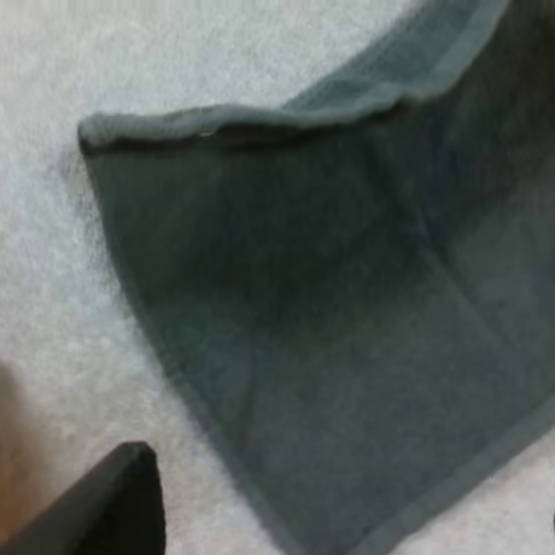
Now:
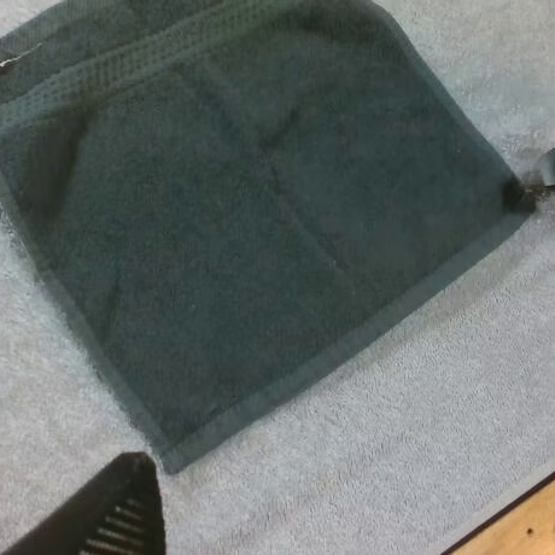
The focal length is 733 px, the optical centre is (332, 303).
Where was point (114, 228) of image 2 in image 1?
[248, 306]
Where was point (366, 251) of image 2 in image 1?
[535, 323]
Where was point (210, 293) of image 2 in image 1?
[357, 383]
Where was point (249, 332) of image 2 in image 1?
[402, 429]
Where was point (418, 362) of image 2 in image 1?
out of view
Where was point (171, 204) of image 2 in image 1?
[312, 273]
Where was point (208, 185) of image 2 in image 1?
[352, 246]
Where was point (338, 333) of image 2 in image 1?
[504, 427]
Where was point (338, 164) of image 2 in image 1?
[503, 212]
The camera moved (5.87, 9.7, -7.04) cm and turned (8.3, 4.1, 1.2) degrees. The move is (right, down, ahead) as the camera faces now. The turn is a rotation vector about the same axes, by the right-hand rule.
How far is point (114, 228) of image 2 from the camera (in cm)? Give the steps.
In image 1: (248, 306)
Lens distortion: small
Corrected for the turn = (248, 306) rotated by (-8.3, -4.1, -1.2) degrees = (194, 416)
Parallax in y = 416 - 228 = 188 px
Pixels from centre = 416 - 303 = 113 px
Depth = (focal length × move down - pixels from centre × move ahead) / parallax = (733 × 9.7 - 113 × (-7.04)) / 188 = (7110.1 - (-795.52)) / 188 = 7905.62 / 188 = 42.1 cm
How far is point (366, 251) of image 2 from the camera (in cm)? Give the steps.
In image 1: (535, 323)
Lens distortion: small
Corrected for the turn = (535, 323) rotated by (-8.3, -4.1, -1.2) degrees = (483, 425)
Parallax in y = 425 - 251 = 174 px
Pixels from centre = 425 - 303 = 122 px
Depth = (focal length × move down - pixels from centre × move ahead) / parallax = (733 × 9.7 - 122 × (-7.04)) / 174 = (7110.1 - (-858.88)) / 174 = 7968.98 / 174 = 45.8 cm
